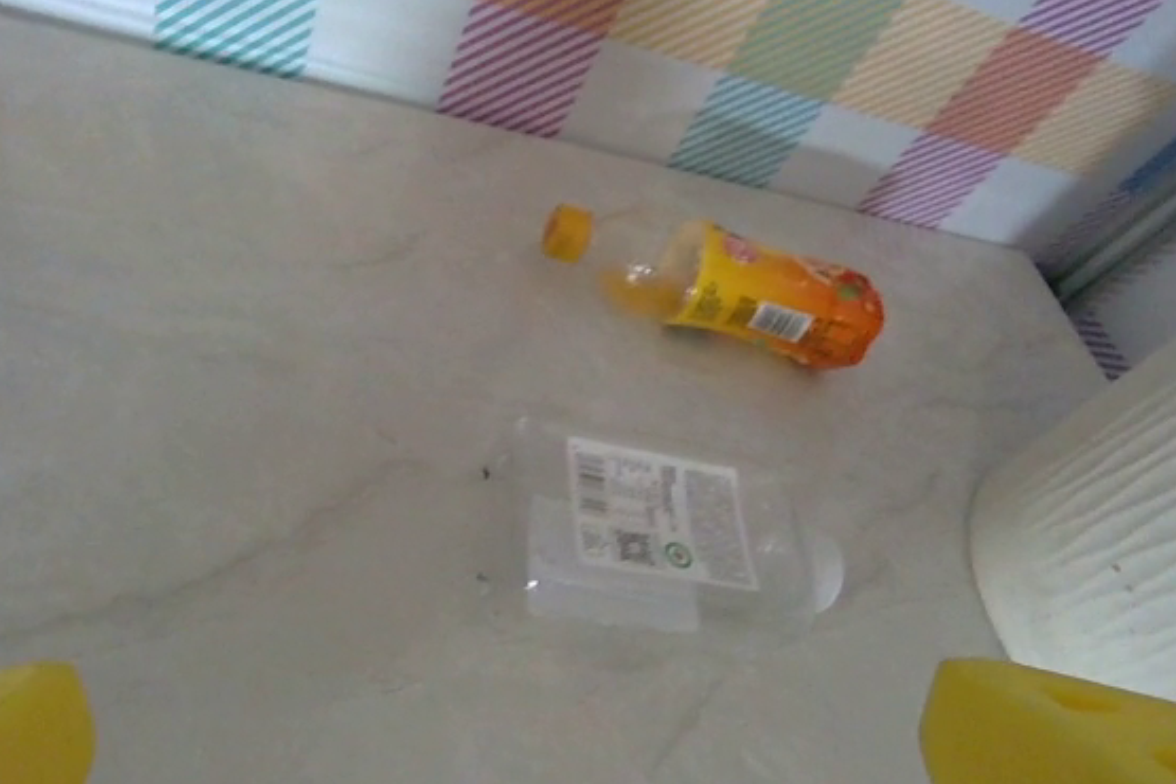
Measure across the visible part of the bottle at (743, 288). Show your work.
Actual span ≈ 20.5 cm
Endpoints: (546, 230), (881, 329)
Span in the image = √((881 − 546)² + (329 − 230)²) = 349 px
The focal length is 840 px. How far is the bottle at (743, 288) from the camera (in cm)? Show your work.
Distance from the camera = focal length × actual span ÷ span in the image = 840 × 20.5 ÷ 349 = 49.3 cm
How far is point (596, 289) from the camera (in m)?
0.497
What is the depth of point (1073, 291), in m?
0.737
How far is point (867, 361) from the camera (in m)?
0.553
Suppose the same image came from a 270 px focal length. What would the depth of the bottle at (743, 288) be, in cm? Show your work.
Distance from the camera = focal length × actual span ÷ span in the image = 270 × 20.5 ÷ 349 = 15.9 cm
